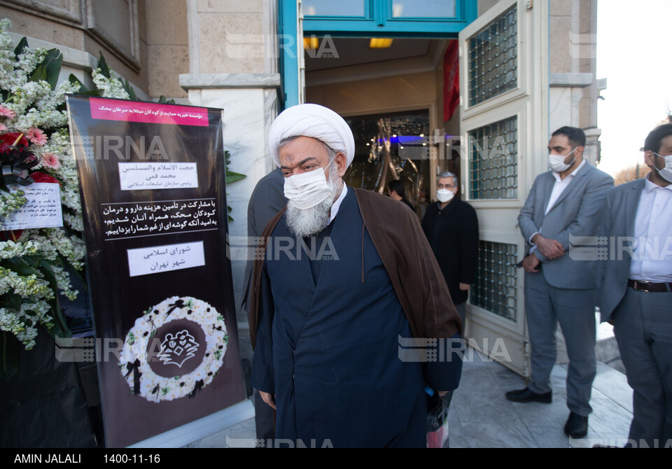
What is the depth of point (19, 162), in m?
1.944
